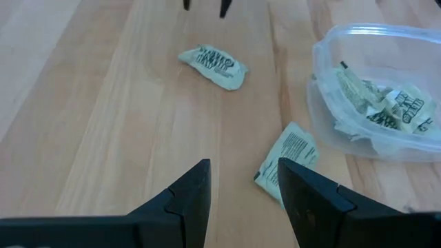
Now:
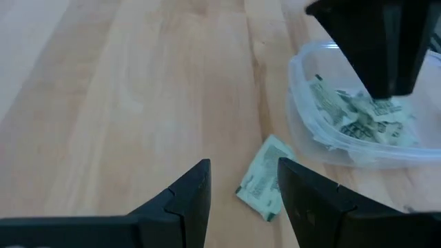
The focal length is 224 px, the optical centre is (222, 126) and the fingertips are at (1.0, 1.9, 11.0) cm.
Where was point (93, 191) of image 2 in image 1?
[110, 178]
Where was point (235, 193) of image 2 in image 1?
[253, 179]
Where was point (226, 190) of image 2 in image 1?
[244, 176]
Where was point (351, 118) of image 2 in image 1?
[376, 108]
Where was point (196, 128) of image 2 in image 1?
[215, 114]
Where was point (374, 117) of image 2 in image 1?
[400, 107]
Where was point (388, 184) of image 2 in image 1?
[413, 178]
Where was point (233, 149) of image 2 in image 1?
[252, 135]
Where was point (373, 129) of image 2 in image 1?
[399, 119]
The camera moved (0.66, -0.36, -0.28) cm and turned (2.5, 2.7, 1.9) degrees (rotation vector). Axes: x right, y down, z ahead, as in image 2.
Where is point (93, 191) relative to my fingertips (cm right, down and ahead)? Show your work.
Match in image 1: (110, 178)
Lens distortion: small
With the camera's turn undone = (110, 178) rotated by (-2.5, -2.7, -1.9) degrees = (97, 194)
Disparity in x = 97 - 93 = 4 px, too small to triangulate
Depth: about 14.2 cm
Right of the camera = (x - centre x) * depth / focal length = (93 - 222) * 14.2 / 224 = -8.2 cm
Down from the camera = (y - centre y) * depth / focal length = (191 - 126) * 14.2 / 224 = 4.1 cm
From the fingertips = (right, down, depth) - fingertips = (-8.2, 4.1, 14.2) - (1.0, 1.9, 11.0) = (-9.2, 2.2, 3.2) cm
Between the fingers? no
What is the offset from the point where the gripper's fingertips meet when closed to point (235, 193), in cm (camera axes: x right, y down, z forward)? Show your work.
Match in image 1: (253, 179)
Lens distortion: small
With the camera's turn undone = (253, 179) rotated by (-2.5, -2.7, -1.9) degrees = (244, 188)
Disparity in x = 244 - 235 = 9 px, too small to triangulate
Depth: about 14.8 cm
Right of the camera = (x - centre x) * depth / focal length = (235 - 222) * 14.8 / 224 = 0.9 cm
Down from the camera = (y - centre y) * depth / focal length = (193 - 126) * 14.8 / 224 = 4.4 cm
From the fingertips = (right, down, depth) - fingertips = (0.9, 4.4, 14.8) - (1.0, 1.9, 11.0) = (-0.1, 2.5, 3.8) cm
Between the fingers? no
